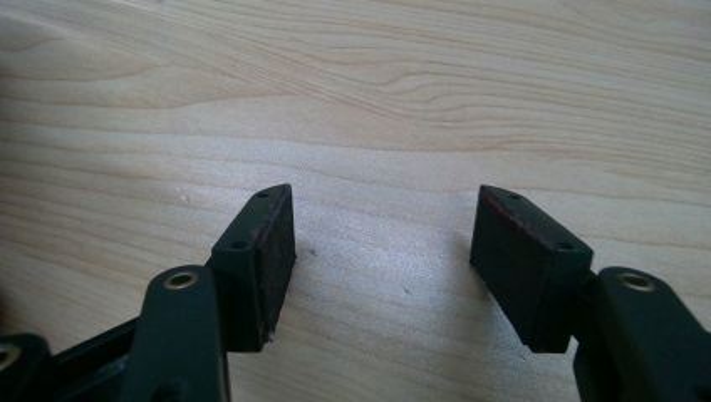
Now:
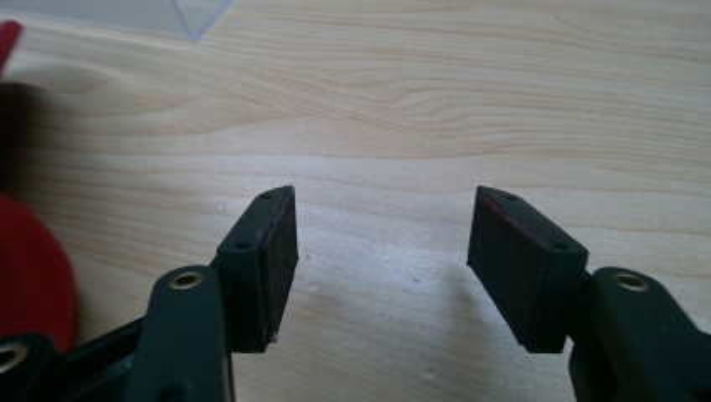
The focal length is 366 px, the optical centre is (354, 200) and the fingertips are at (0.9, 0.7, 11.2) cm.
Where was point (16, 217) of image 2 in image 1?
out of view
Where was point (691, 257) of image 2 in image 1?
[702, 274]
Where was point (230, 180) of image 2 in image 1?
[196, 165]
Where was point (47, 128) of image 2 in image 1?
out of view
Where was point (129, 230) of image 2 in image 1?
[71, 219]
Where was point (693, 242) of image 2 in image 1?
[703, 258]
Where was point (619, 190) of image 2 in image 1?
[628, 197]
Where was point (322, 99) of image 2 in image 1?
[307, 77]
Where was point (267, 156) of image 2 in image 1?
[241, 139]
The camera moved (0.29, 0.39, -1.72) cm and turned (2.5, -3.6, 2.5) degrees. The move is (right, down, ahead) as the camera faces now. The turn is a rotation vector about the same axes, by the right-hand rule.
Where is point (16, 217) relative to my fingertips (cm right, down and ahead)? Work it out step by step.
In image 1: out of view, so can't triangulate
Estimated depth ≈ 11.4 cm
Right of the camera ≈ -10.7 cm
Down from the camera ≈ 0.5 cm
From the fingertips = (right, down, depth) − fingertips = (-10.7, 0.5, 11.4) − (0.9, 0.7, 11.2) = (-11.6, -0.2, 0.2) cm
If I closed now, would that point be between the fingertips? no
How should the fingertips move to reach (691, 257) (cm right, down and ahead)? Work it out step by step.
In image 1: (702, 274)
Lens distortion: small
With the camera's turn undone = (702, 274) rotated by (-2.5, 3.6, -2.5) degrees = (756, 279)
Disparity in x = 756 − 691 = 65 px
Pixels from centre = 756 − 354 = 402 px
Depth = (focal length × move right − pixels from centre × move ahead) ÷ disparity = (366 × 0.29 − 402 × (-1.72)) ÷ 65 = (106.14 − (-691.44)) ÷ 65 = 797.58 ÷ 65 = 12.3 cm
Right of the camera = (x − centre x) × depth ÷ focal length = (691 − 354) × 12.3 ÷ 366 = 11.3 cm
Down from the camera = (y − centre y) × depth ÷ focal length = (257 − 200) × 12.3 ÷ 366 = 1.9 cm
From the fingertips = (right, down, depth) − fingertips = (11.3, 1.9, 12.3) − (0.9, 0.7, 11.2) = (10.4, 1.2, 1.1) cm
If I closed now, would that point be between the fingertips? no
